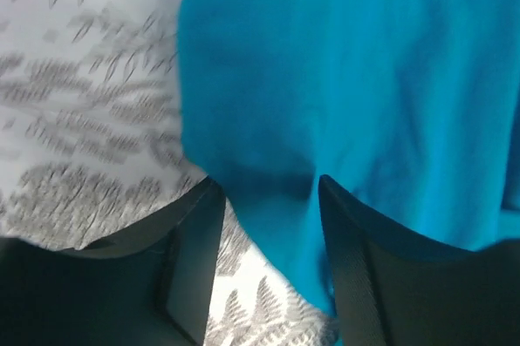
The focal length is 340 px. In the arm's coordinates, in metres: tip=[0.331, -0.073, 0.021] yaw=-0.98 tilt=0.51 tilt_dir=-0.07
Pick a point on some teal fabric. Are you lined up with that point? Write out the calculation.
Teal fabric: at (382, 60)
Where the gripper would land: (269, 181)
Error right in the image ≈ 0.050 m
Error up in the image ≈ 0.049 m
Image right, in the arm's axes = (cos(yaw), sin(yaw)) = (cos(-0.98), sin(-0.98)) = (0.557, -0.830)
Image up, in the arm's axes = (-sin(yaw), cos(yaw)) = (0.830, 0.557)
Move = error right × image right + error up × image up = 0.050 × (0.557, -0.830) + 0.049 × (0.830, 0.557) = (0.069, -0.014) m
New position = tip + move = (0.331, -0.073) + (0.069, -0.014) = (0.400, -0.087) m
Distance to move = √(0.069² + (-0.014)²) = 0.070 m
Lined up (within 0.02 m)? 0.070 ≥ 0.02, so no
